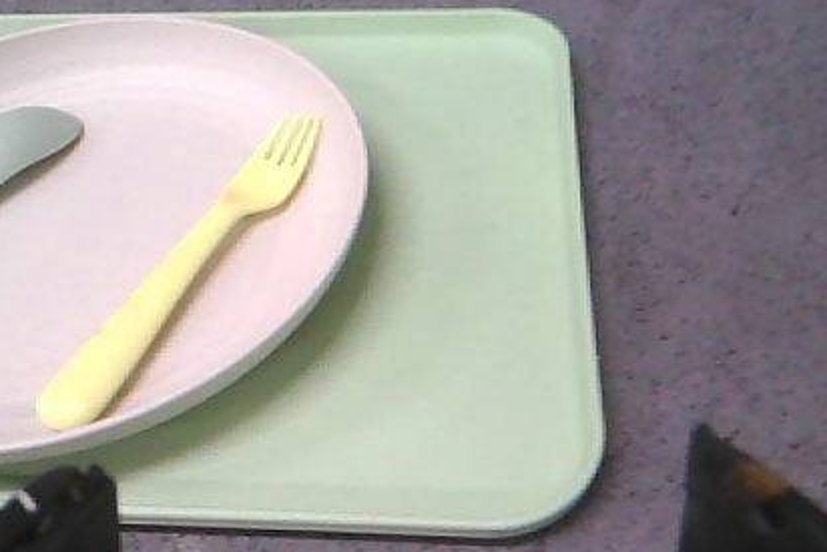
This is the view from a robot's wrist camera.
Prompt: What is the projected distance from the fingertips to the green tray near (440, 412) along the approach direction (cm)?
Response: 17.6

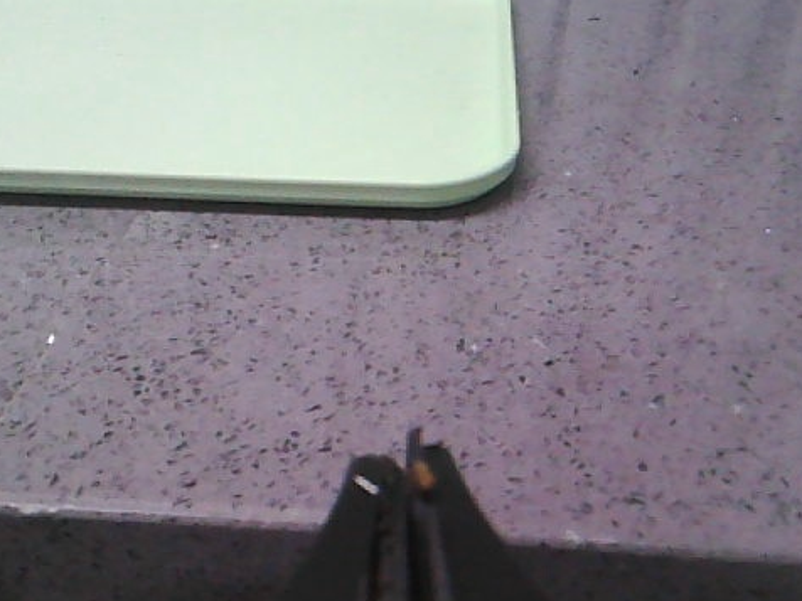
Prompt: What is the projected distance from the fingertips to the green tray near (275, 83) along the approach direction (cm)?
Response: 27.7

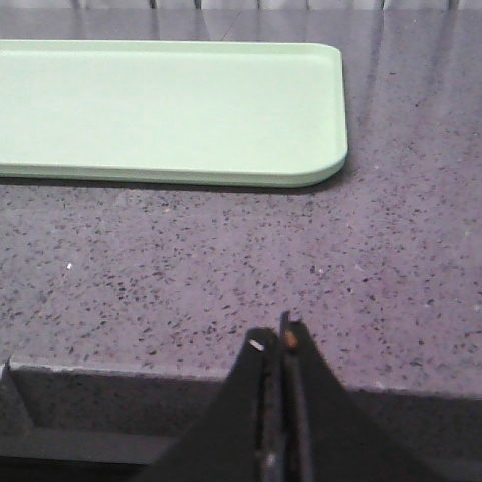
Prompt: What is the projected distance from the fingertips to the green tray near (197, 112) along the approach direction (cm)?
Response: 27.7

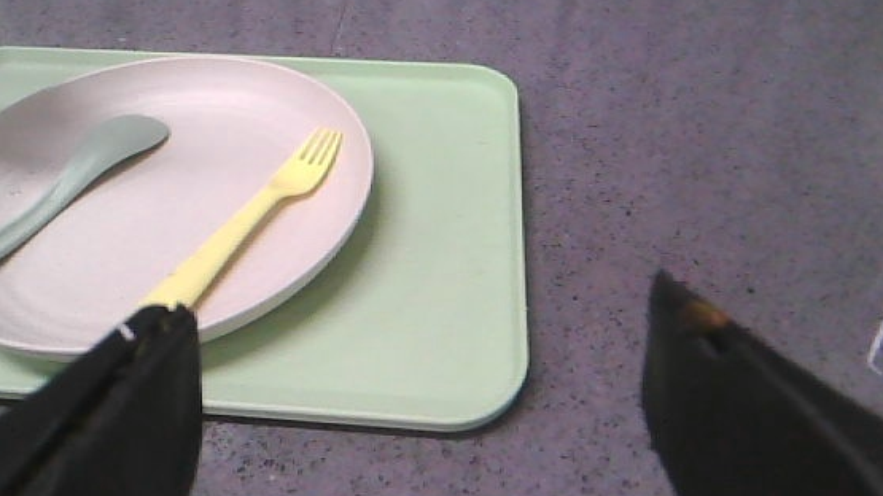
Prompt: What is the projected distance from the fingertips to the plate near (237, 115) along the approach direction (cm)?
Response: 34.7

